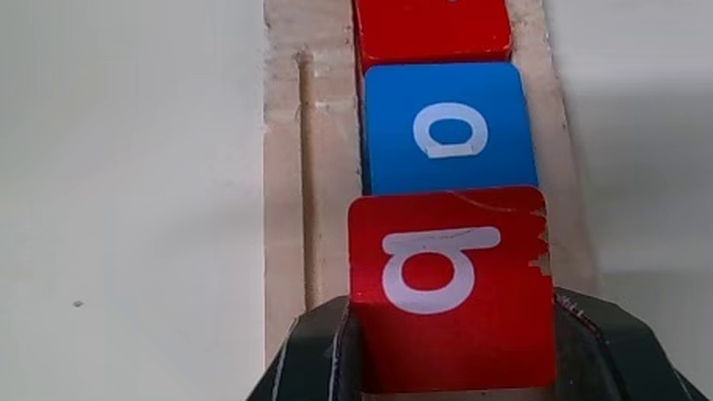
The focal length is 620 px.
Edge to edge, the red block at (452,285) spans 1.2 inches.
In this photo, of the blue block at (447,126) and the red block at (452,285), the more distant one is the blue block.
